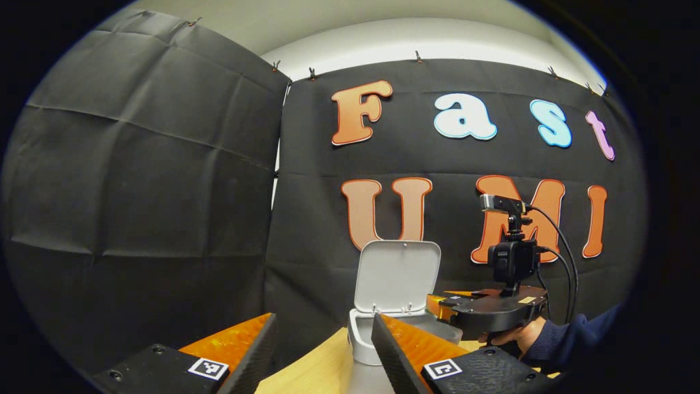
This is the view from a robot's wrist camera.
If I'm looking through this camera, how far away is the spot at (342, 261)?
34 inches, roughly.
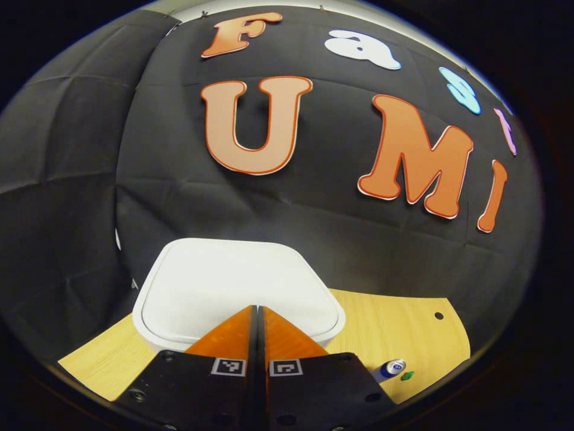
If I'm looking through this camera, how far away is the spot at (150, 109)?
18 inches, roughly.
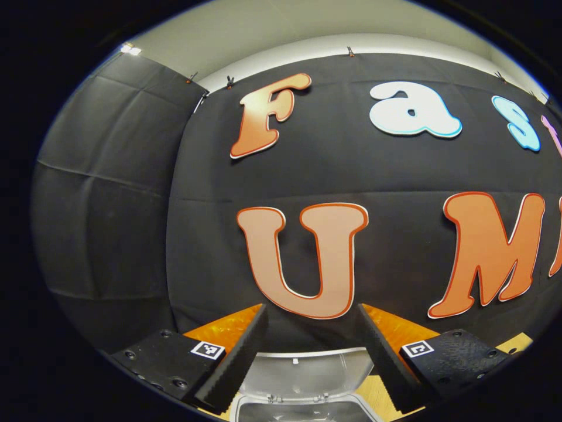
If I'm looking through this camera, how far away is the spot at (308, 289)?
17 inches, roughly.
